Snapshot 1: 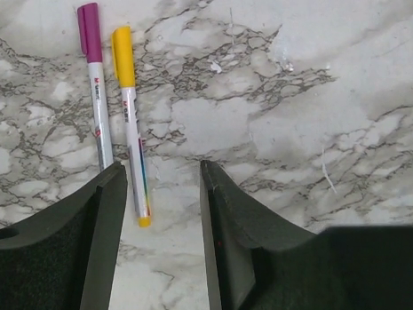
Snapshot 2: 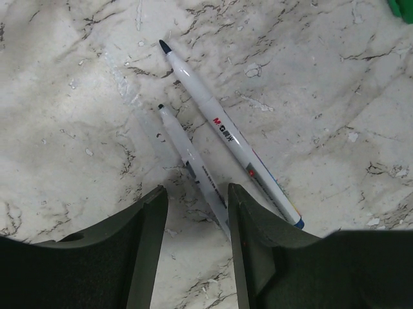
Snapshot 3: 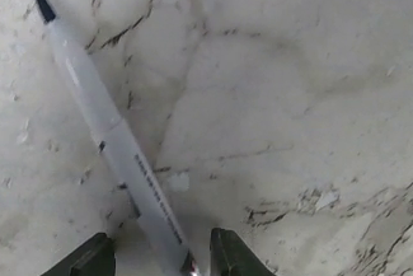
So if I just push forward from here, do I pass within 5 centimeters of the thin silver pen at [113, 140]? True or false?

true

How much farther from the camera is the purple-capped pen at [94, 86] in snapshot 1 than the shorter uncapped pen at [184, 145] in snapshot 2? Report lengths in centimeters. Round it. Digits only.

10

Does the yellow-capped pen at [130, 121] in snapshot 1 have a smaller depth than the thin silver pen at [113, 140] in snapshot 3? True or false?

false

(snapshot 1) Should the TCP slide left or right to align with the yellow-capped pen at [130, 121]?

left

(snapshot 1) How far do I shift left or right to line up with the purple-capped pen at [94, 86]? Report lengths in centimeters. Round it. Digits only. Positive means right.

-5

